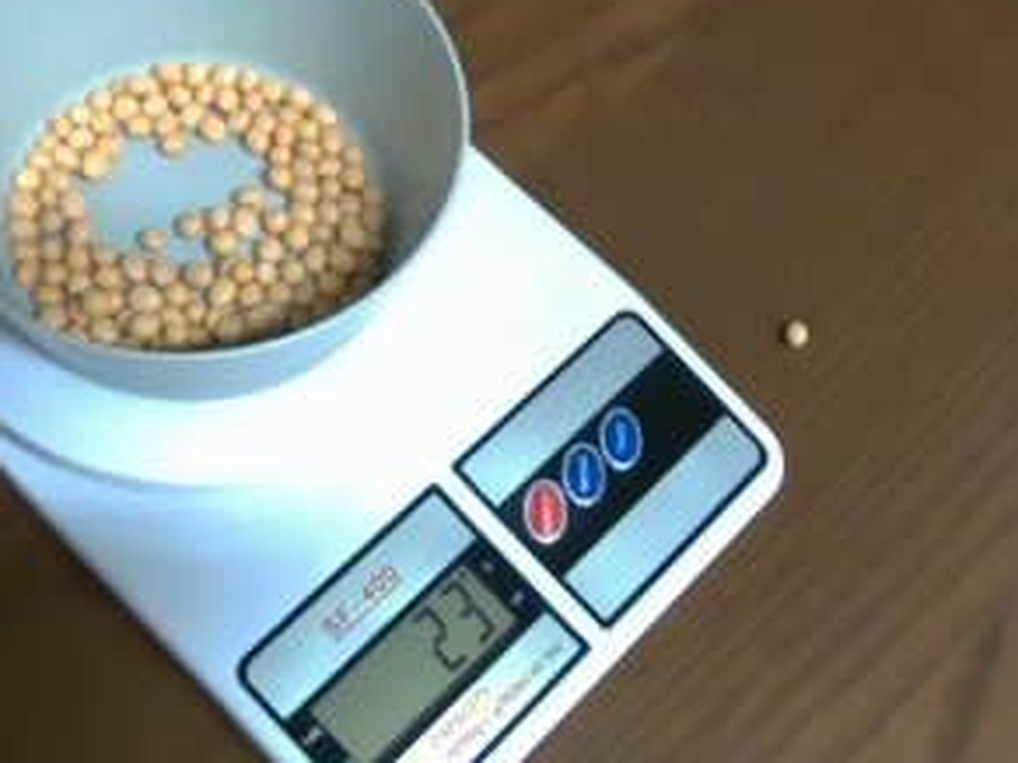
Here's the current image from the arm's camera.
How long does the display at x=453, y=631 measure from end to end?
5.0 centimetres
How wide is the display at x=453, y=631, so I know how far to open the claw?
2.0 centimetres
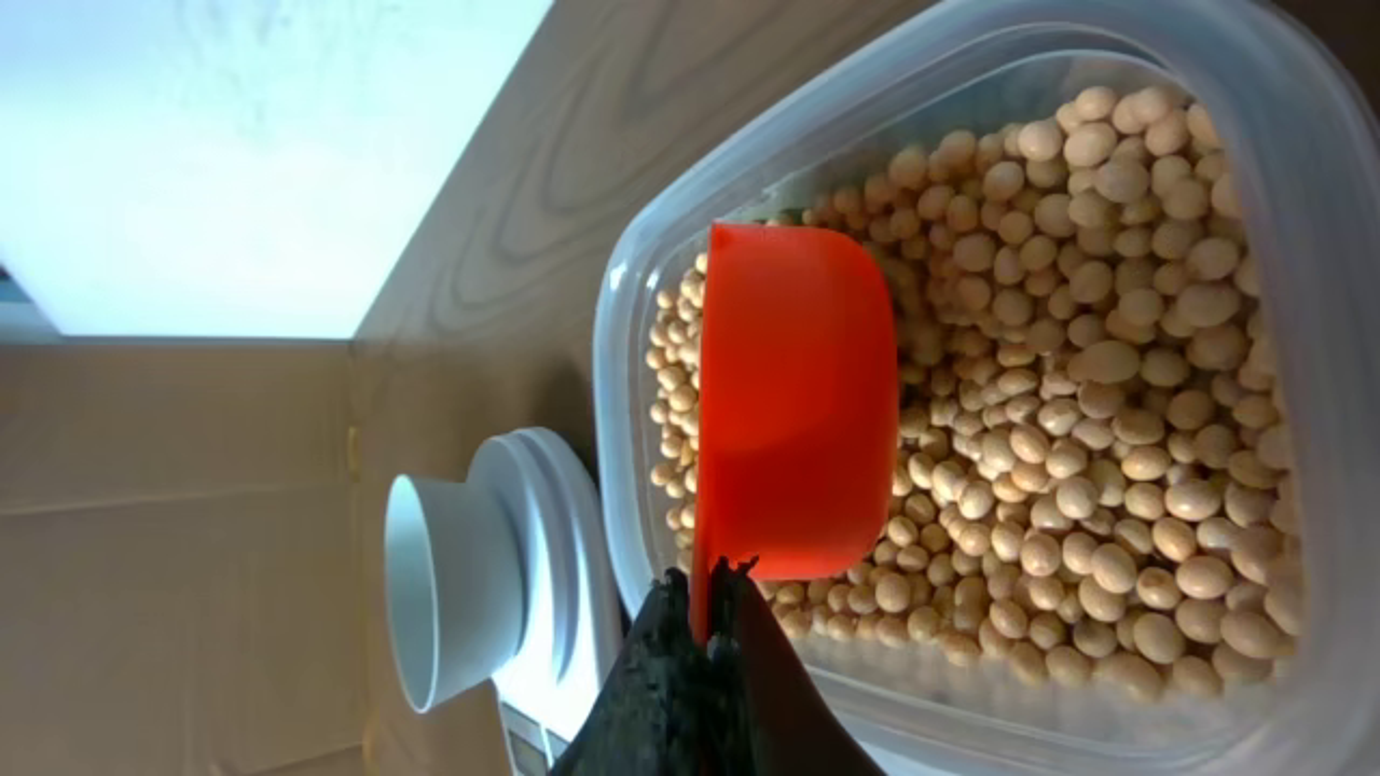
How long does the orange scoop at x=798, y=337 measure from end to end?
5.9 centimetres
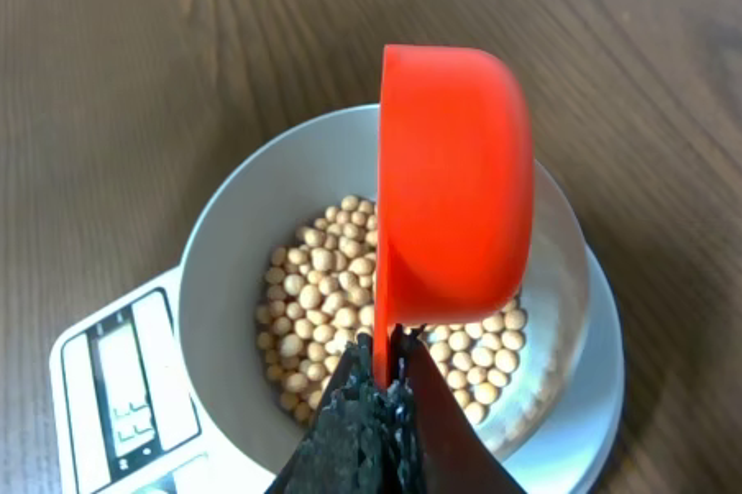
How long does the red scoop at x=457, y=163 measure from end to end?
5.6 centimetres
